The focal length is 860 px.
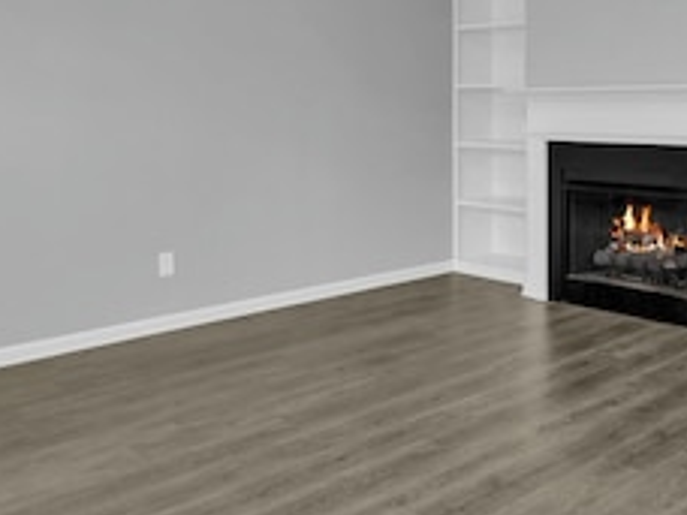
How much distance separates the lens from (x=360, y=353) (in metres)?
4.40

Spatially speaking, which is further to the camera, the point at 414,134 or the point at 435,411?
the point at 414,134

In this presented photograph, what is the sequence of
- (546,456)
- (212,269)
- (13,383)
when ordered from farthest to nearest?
1. (212,269)
2. (13,383)
3. (546,456)

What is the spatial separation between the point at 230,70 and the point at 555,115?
1980 mm

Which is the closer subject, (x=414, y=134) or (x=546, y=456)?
(x=546, y=456)

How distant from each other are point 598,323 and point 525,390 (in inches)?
47.4

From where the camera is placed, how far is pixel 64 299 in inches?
182

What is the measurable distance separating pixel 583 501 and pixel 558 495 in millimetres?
82

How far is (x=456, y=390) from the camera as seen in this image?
381 centimetres

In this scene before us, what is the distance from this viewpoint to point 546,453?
3.10m

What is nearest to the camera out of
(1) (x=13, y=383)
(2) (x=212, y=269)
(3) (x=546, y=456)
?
(3) (x=546, y=456)

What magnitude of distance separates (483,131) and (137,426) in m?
3.54

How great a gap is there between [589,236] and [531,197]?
0.43 meters

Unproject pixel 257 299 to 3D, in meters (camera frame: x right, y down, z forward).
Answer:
(-0.48, 0.22, 5.31)

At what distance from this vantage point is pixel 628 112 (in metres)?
4.71

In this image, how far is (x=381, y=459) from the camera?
315 cm

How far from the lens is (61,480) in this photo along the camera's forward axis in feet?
10.4

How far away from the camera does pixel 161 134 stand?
481 centimetres

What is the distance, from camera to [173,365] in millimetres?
4366

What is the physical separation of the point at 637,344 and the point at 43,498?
2783 mm

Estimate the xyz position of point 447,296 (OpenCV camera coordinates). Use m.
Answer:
(0.69, 0.23, 5.55)

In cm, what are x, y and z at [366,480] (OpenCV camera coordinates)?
(10, 72, 300)
